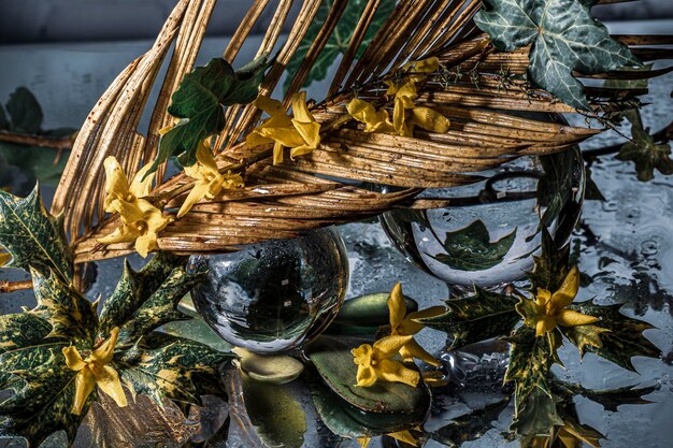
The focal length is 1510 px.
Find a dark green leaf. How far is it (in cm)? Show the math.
Pixel: (345, 379)
Opposite edges: (308, 347), (414, 409)
Size in the image = √((414 - 308)² + (409 - 347)²) = 123 px
Real size ≈ 5.7 cm
Depth = focal length × real size / size in the image = 1510 × 5.7 / 123 = 70.0 cm
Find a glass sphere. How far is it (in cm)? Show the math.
Pixel: (492, 220)
Opposite edges: (406, 257), (583, 182)
Size in the image = √((583 - 406)² + (257 - 182)²) = 192 px
Real size ≈ 8.8 cm
Depth = focal length × real size / size in the image = 1510 × 8.8 / 192 = 69.2 cm
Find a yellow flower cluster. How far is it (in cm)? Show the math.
Pixel: (402, 105)
Opposite edges: (364, 124), (439, 66)
Size in the image = √((439 - 364)² + (124 - 66)²) = 95 px
Real size ≈ 4.1 cm
Depth = focal length × real size / size in the image = 1510 × 4.1 / 95 = 65.2 cm
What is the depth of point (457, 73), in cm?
66.6
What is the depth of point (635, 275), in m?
0.805
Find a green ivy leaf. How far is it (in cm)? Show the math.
Pixel: (206, 105)
Opposite edges: (146, 174), (265, 54)
Size in the image = √((265 - 146)² + (174 - 54)²) = 169 px
Real size ≈ 7.1 cm
Depth = focal length × real size / size in the image = 1510 × 7.1 / 169 = 63.4 cm
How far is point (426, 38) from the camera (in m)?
0.692
